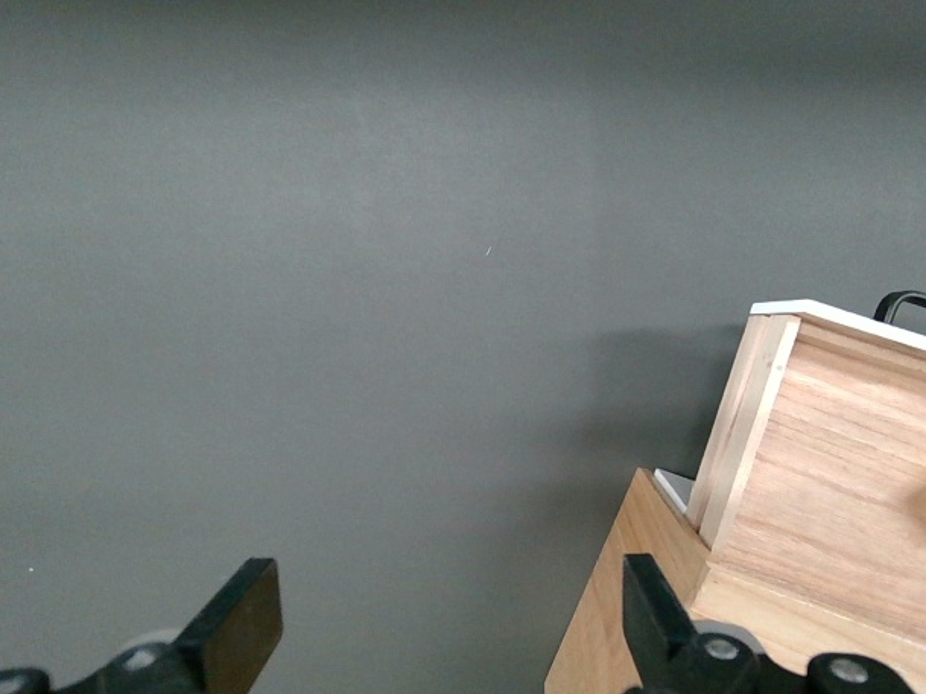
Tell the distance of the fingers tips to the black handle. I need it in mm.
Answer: 444 mm
